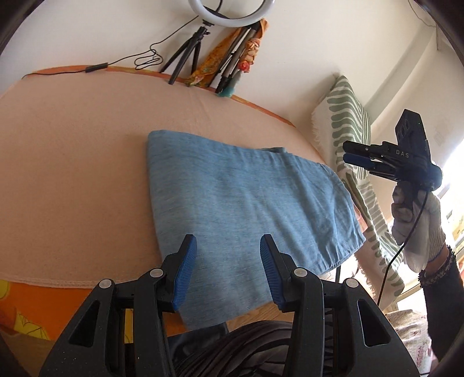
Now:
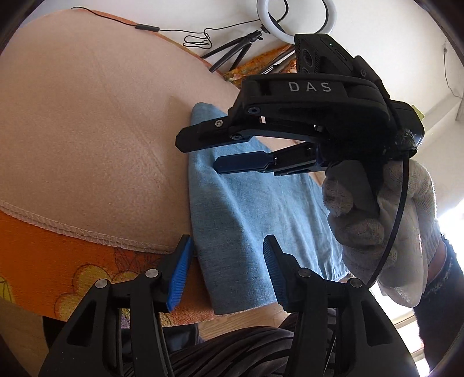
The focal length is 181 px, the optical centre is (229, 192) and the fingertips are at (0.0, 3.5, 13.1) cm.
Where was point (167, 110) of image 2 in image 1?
[122, 151]
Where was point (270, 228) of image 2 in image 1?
[247, 230]
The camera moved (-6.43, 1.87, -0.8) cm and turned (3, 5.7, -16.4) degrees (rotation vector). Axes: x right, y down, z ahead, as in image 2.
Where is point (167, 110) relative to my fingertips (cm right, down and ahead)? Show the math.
Match in image 1: (122, 151)
Lens distortion: too large to triangulate
Estimated depth ≈ 20.7 cm
Right of the camera ≈ -8.0 cm
Down from the camera ≈ -10.6 cm
From the fingertips = (right, down, depth) − fingertips = (-8.0, -10.6, 20.7) − (0.0, 3.5, 13.1) = (-8.0, -14.1, 7.6) cm
If I closed now, would that point be between the fingertips? no
